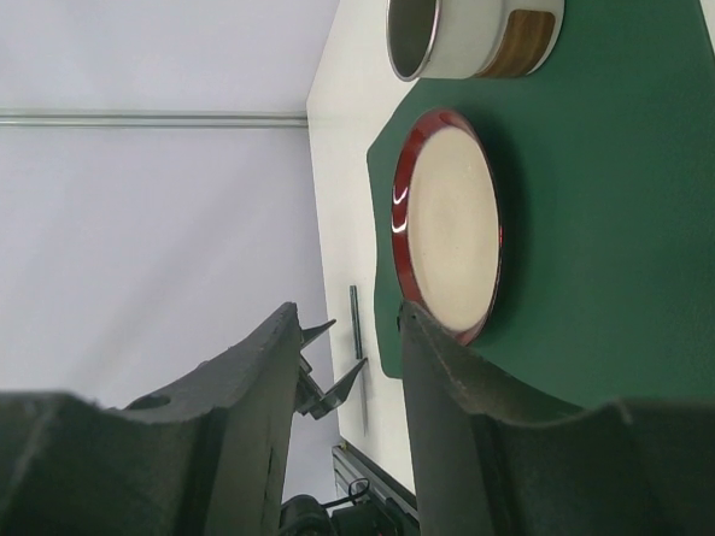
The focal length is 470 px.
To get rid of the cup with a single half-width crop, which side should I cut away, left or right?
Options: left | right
right
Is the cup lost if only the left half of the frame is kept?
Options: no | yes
yes
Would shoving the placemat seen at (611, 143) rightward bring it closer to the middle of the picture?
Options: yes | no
no
